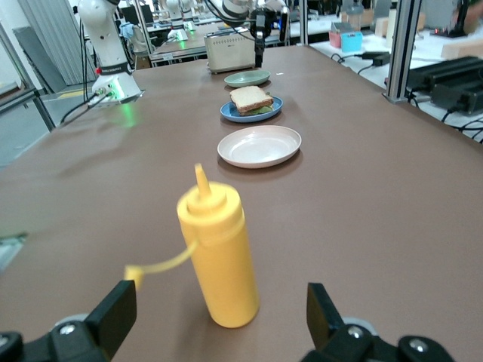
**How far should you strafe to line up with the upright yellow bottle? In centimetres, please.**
Approximately 0.9 cm left.

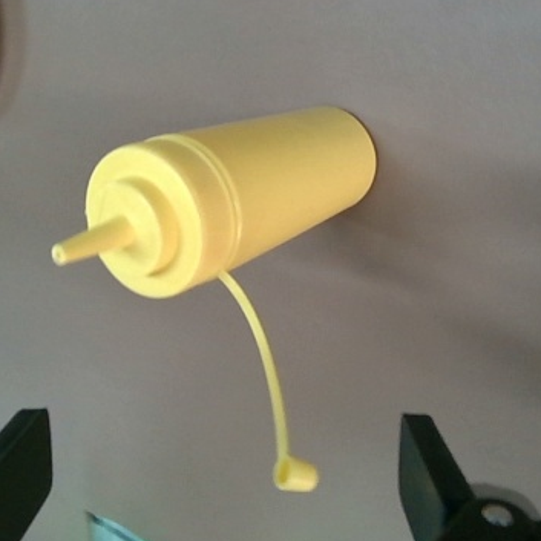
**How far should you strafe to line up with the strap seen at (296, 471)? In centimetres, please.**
Approximately 1.9 cm right.

